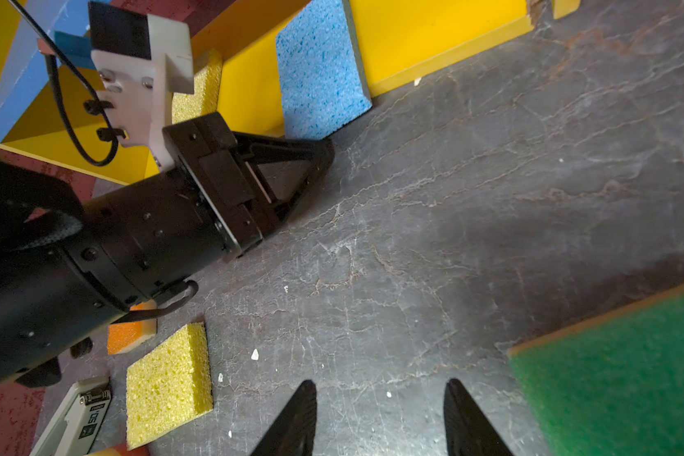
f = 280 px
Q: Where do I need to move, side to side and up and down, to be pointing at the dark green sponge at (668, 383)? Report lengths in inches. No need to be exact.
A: right by 4 inches, up by 0 inches
